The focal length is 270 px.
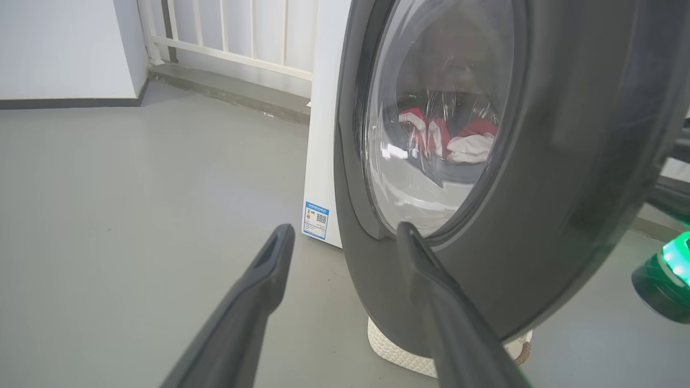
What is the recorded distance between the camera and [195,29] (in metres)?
1.218

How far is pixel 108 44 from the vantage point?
1.038 m

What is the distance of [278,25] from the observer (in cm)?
110.9

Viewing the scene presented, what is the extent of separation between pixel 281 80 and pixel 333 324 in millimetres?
1173

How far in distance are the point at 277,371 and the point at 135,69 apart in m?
1.395

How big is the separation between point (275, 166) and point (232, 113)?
0.522 meters

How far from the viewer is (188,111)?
4.170 feet

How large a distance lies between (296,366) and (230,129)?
1010 mm

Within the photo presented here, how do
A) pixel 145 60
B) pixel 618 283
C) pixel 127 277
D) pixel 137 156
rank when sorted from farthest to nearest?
1. pixel 145 60
2. pixel 137 156
3. pixel 618 283
4. pixel 127 277

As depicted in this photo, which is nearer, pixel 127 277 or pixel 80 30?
pixel 127 277

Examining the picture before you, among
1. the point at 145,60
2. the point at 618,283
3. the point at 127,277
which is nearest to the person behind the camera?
the point at 127,277

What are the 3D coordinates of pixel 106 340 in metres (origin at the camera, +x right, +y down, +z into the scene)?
(-0.447, 0.287, 0.469)

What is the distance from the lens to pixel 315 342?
536 mm

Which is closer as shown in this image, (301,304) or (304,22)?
(301,304)

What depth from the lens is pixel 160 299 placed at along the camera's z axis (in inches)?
21.63

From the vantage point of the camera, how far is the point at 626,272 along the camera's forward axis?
786 mm

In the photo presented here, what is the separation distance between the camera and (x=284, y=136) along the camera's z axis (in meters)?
1.195

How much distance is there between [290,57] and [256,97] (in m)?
0.264

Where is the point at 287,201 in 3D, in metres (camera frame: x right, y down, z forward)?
(-0.183, 0.044, 0.844)

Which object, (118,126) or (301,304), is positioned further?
(118,126)

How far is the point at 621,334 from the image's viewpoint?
613 mm

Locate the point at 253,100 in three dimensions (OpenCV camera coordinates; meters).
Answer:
(-0.448, -0.431, 1.294)

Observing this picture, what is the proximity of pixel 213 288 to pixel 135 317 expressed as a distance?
0.493 ft
